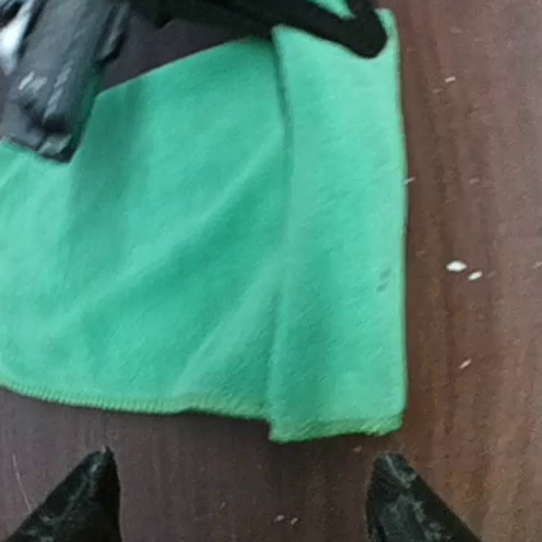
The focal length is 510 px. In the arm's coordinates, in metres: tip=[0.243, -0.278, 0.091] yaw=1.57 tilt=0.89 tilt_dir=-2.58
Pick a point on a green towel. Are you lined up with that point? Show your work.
Green towel: at (209, 264)
Going straight down, the gripper lands at: (344, 444)
Error right in the picture ≈ -0.057 m
Error up in the picture ≈ 0.062 m
Picture right, in the arm's axes = (cos(yaw), sin(yaw)) = (cos(1.57), sin(1.57)) = (0.001, 1.000)
Picture up, in the arm's axes = (-sin(yaw), cos(yaw)) = (-1.000, 0.001)
Move = error right × picture right + error up × picture up = -0.057 × (0.001, 1.000) + 0.062 × (-1.000, 0.001) = (-0.062, -0.057) m
New position = tip + move = (0.243, -0.278) + (-0.062, -0.057) = (0.181, -0.335) m
Length of the move = √((-0.062)² + (-0.057)²) = 0.084 m
Lined up (within 0.02 m)? 0.084 ≥ 0.02, so no
